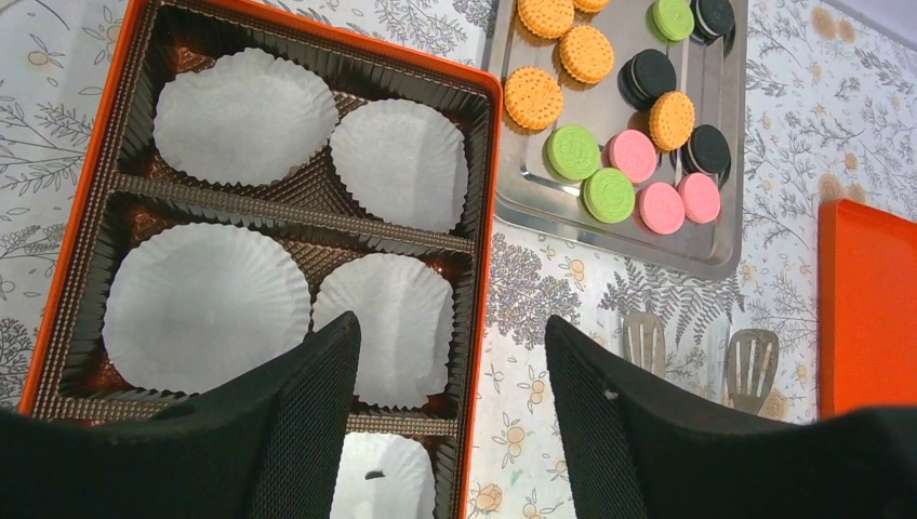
- If the camera were pointing due south, would the pleated white paper liner seen at (247, 112) be east or west of the green cookie seen at (574, 156)?
- east
- For someone standing across from the camera and looking straight back at it, is the green cookie seen at (574, 156) to the right or left of the pleated white paper liner seen at (247, 112)?
- left
